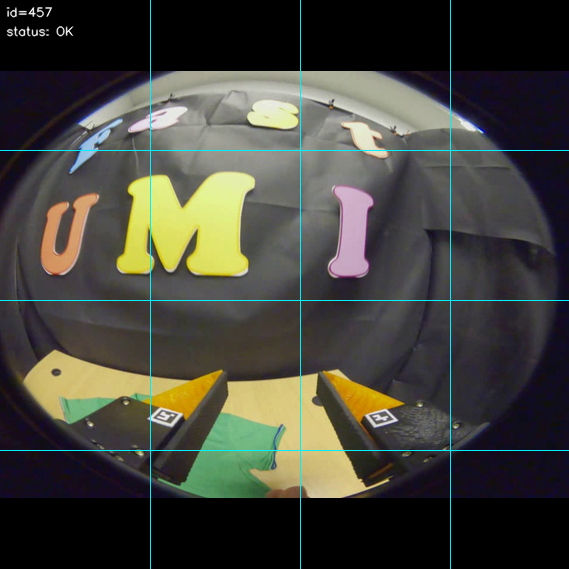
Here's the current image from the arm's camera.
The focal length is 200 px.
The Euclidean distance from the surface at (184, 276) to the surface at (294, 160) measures 50.2 centimeters.
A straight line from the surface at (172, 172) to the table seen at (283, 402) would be 75.5 centimeters long.
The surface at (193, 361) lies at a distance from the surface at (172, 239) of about 36.1 centimeters.
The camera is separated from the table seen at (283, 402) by 39.3 centimeters.
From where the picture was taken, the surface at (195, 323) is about 41.2 centimeters away.
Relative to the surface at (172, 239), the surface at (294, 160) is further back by 9.1 centimeters.
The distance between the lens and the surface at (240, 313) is 44.5 centimeters.
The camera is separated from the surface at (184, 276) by 40.0 centimeters.
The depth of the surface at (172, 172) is 36.4 centimeters.
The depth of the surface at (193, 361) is 42.7 centimeters.
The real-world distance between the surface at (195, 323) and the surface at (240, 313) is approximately 11.6 centimeters.
